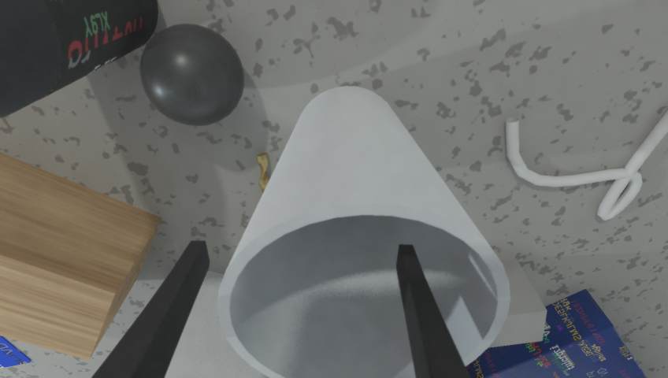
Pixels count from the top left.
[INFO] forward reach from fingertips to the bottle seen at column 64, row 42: 0.5 inches
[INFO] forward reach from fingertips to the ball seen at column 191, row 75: 1.6 inches
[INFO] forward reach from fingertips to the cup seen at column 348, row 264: 0.8 inches
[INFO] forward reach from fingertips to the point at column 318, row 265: 0.7 inches
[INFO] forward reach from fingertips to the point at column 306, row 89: 3.2 inches
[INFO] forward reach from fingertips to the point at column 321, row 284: 0.3 inches
